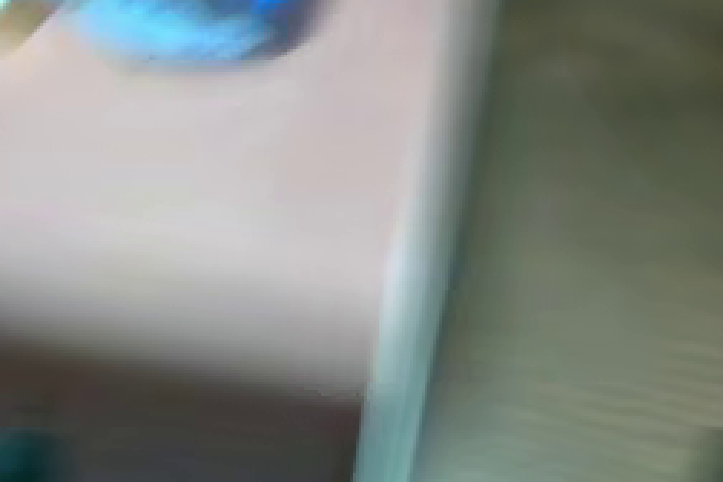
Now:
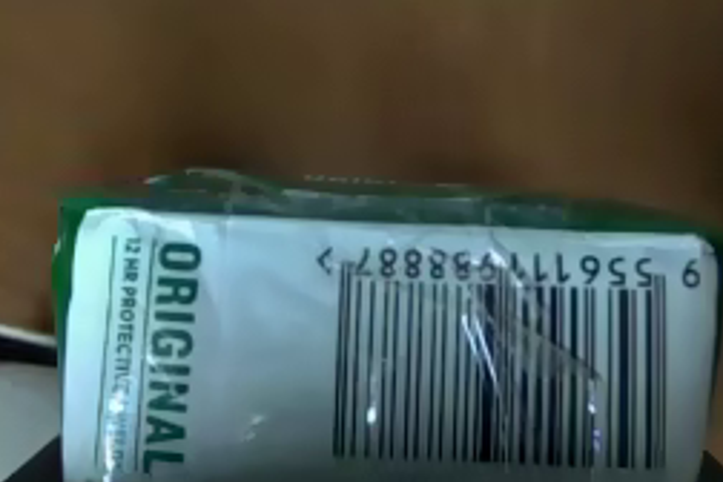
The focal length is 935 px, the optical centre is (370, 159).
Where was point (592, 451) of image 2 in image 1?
moved
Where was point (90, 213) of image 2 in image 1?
moved
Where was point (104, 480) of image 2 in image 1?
moved
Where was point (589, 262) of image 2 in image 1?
out of view
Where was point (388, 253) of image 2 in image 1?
out of view
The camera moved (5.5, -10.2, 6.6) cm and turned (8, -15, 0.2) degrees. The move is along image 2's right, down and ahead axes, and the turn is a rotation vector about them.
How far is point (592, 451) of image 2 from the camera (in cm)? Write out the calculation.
Match in image 1: it moved, so can't triangulate
Estimated depth ~ 7.1 cm
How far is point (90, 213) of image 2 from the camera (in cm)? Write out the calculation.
Match in image 1: it moved, so can't triangulate
Estimated depth ~ 7.2 cm
